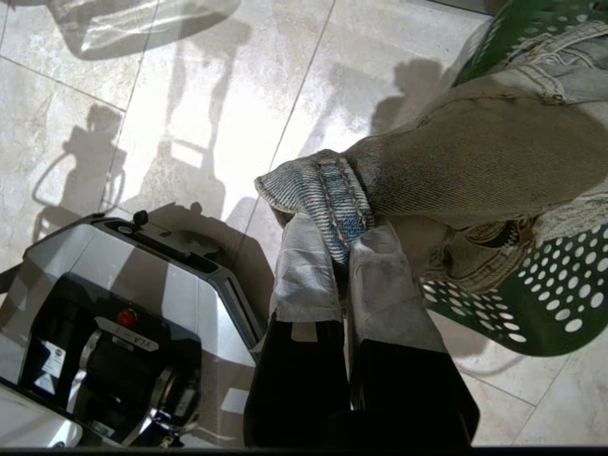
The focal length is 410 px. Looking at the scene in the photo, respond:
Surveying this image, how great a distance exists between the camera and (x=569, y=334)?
1.580ft

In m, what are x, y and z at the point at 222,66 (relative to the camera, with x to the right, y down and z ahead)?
(-0.162, -0.323, 0.817)

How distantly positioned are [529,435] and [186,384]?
2.238 feet

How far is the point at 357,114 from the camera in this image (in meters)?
0.781

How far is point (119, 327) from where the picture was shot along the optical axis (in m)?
0.673

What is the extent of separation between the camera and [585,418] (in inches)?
31.09

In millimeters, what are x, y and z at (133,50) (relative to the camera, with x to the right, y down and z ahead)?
(-355, -369, 847)

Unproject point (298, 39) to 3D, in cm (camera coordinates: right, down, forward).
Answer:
(-1.0, -36.0, 77.9)

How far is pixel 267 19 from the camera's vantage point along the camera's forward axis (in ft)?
2.572

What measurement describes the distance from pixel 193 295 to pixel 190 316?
36 millimetres

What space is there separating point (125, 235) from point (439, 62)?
0.623m

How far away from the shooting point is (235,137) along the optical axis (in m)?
0.836

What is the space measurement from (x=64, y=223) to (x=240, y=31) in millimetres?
595

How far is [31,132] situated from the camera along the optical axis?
92.8 cm

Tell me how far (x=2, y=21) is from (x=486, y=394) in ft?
4.283

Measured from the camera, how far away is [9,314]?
2.341 feet

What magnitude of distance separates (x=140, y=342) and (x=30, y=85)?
2.157ft

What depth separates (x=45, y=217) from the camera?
95.9cm
